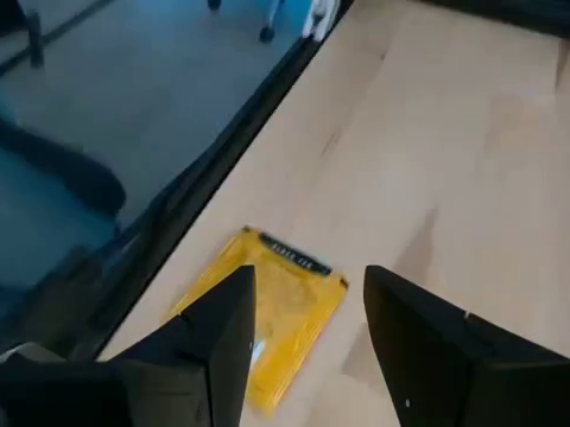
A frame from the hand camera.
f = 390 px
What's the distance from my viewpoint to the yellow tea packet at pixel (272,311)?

0.180 m.

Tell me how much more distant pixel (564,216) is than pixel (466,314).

0.152 m.

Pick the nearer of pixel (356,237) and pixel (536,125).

Pixel (356,237).

